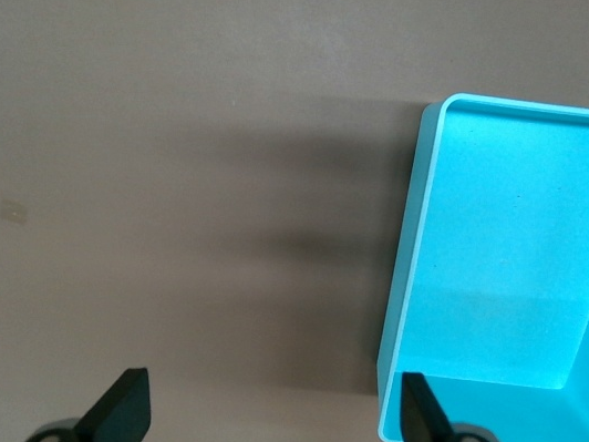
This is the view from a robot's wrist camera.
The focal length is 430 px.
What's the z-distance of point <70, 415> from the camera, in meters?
0.538 m
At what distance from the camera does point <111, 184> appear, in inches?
17.6 in
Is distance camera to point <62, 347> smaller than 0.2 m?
No
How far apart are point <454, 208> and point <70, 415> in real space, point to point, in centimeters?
52.4 cm
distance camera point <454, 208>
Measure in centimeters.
43.1 cm
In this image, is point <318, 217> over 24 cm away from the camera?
Yes
